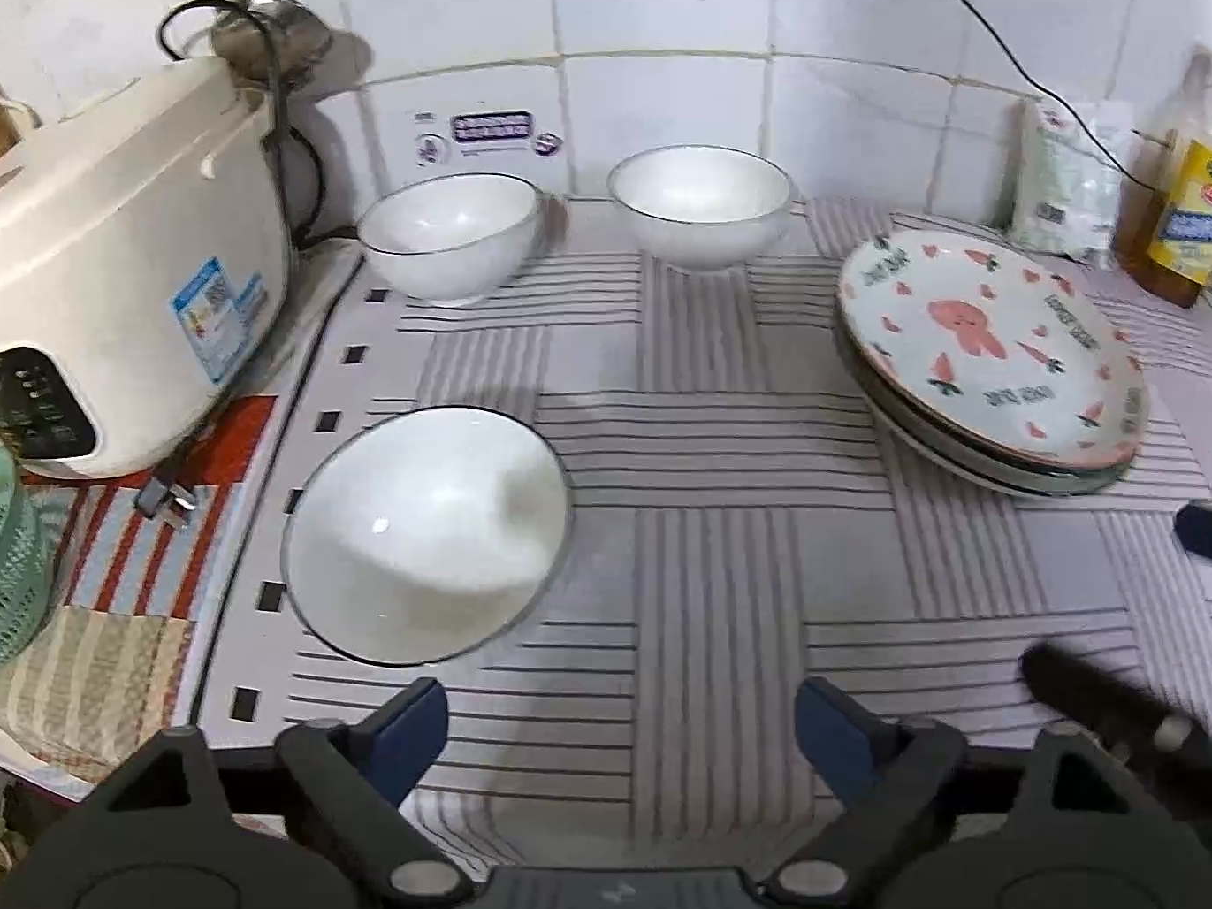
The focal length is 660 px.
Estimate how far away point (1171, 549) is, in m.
0.282
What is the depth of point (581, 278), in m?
0.416
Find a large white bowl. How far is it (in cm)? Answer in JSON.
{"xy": [422, 540], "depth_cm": 29.6}
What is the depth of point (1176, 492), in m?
0.302
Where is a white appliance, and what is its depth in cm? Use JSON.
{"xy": [108, 272], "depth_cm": 23.8}
